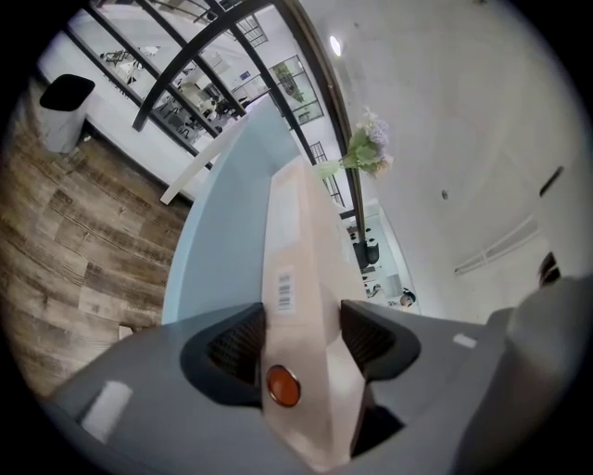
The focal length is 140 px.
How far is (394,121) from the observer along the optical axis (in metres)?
2.443

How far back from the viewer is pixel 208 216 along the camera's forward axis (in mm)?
86

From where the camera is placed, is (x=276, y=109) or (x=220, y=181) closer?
(x=220, y=181)

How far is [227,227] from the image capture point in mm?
98

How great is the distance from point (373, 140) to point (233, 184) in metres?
0.373

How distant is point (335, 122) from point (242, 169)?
0.600 m

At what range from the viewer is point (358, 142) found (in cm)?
34.2

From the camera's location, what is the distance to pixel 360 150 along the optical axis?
35.0 cm

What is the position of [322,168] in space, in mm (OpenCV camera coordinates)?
(85, -222, 435)

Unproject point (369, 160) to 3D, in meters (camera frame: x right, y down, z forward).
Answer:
(0.209, -0.216, 0.352)

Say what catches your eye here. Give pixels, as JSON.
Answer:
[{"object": "orange stud", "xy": [282, 386]}, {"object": "barcode label", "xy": [283, 290]}]

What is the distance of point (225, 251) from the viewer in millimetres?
90

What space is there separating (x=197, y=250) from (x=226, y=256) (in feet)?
0.068

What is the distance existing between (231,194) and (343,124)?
2.084ft

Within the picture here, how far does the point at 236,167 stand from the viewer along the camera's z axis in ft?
0.413

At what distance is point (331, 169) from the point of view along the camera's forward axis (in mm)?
435
